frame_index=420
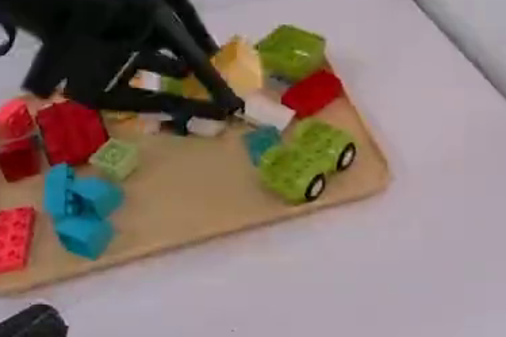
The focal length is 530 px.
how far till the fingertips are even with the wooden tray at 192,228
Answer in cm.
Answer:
32.2 cm
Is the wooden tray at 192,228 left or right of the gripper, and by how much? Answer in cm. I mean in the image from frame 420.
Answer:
11.1 cm to the left
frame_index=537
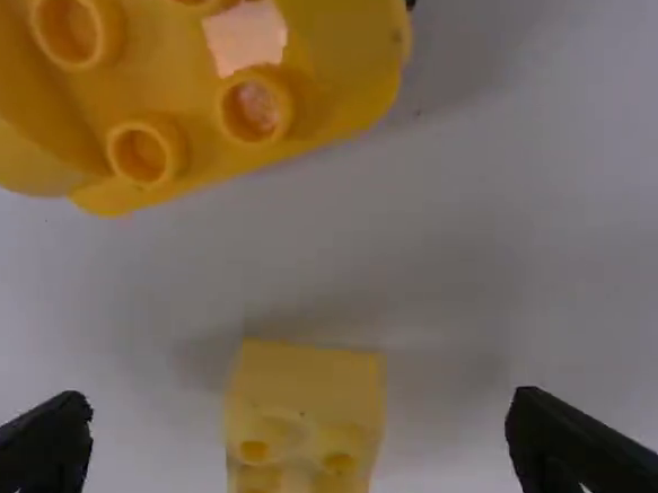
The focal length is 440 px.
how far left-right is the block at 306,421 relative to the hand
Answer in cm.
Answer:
0.1 cm to the right
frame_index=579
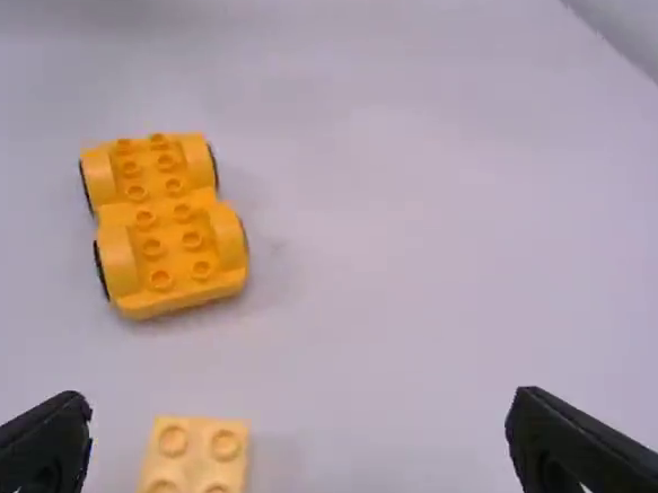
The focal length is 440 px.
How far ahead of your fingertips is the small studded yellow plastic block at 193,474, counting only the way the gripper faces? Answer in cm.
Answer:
2.1 cm
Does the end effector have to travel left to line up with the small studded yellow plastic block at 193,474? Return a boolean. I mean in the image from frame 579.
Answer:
True
